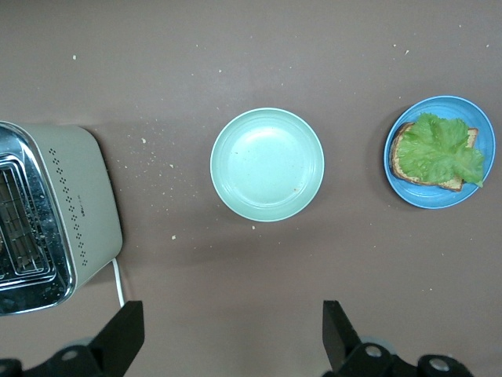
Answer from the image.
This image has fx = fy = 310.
Taking the point where the gripper's fingers meet when closed as the origin, give the x, y, z location of the toaster in meters along the camera axes, x forward, y left, z up.

[0.220, 0.235, 0.007]

